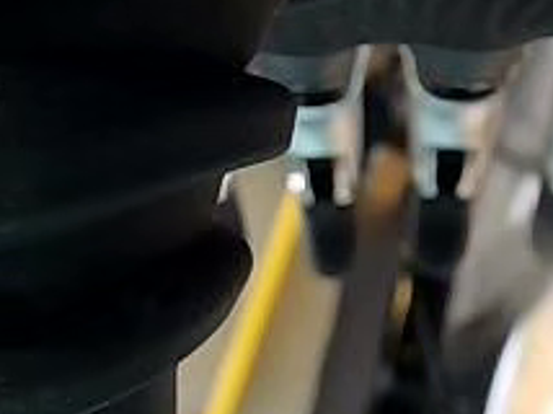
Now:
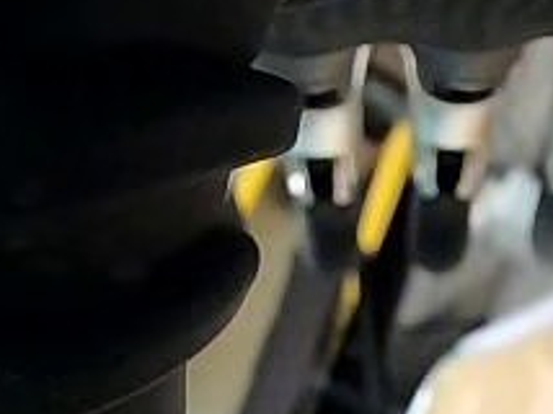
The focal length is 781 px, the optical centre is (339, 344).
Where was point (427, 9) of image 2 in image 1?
on the gripper
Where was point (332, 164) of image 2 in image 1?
on the gripper
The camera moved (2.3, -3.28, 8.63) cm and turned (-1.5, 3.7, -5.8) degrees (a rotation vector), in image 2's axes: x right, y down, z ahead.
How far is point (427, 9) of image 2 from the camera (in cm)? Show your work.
Match in image 1: it moves with the camera, so can't triangulate
Depth ≈ 9.1 cm
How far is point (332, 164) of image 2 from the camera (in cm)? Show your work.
Match in image 1: it moves with the camera, so can't triangulate
Depth ≈ 15.6 cm
